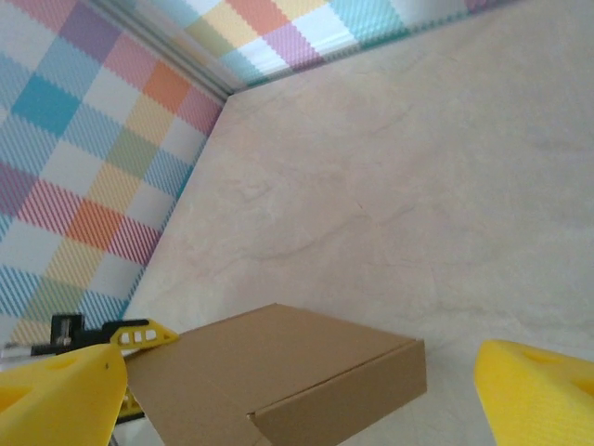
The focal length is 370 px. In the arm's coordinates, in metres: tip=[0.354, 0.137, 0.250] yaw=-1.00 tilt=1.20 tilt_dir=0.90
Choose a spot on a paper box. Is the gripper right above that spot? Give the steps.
Paper box: at (278, 362)
Going straight down, the gripper lands at: (528, 434)
Error right in the image: about -0.120 m
Error up in the image: about 0.045 m
Image right, in the arm's axes = (cos(yaw), sin(yaw)) = (cos(-1.00), sin(-1.00)) = (0.540, -0.841)
Image up, in the arm's axes = (-sin(yaw), cos(yaw)) = (0.841, 0.540)
Move = error right * image right + error up * image up = -0.120 * (0.540, -0.841) + 0.045 * (0.841, 0.540) = (-0.027, 0.125) m
New position = tip + move = (0.354, 0.137) + (-0.027, 0.125) = (0.327, 0.262) m
Length of the move = sqrt((-0.027)^2 + 0.125^2) = 0.128 m
Lined up (within 0.02 m)? 0.128 >= 0.02, so no
